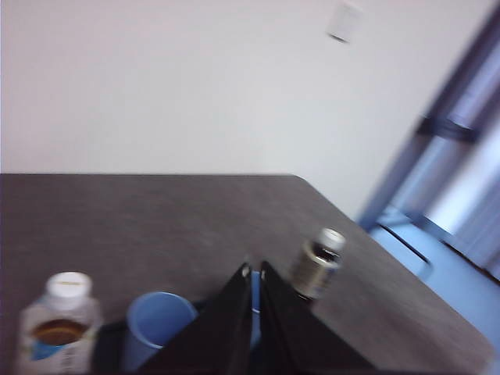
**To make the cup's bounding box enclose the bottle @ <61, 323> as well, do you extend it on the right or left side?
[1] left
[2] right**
1

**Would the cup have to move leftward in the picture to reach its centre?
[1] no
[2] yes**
1

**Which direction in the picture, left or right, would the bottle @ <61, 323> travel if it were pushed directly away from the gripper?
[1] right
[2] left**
2

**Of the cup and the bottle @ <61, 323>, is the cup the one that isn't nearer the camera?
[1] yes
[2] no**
1

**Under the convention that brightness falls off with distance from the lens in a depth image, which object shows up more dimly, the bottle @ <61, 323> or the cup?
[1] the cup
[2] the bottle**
1

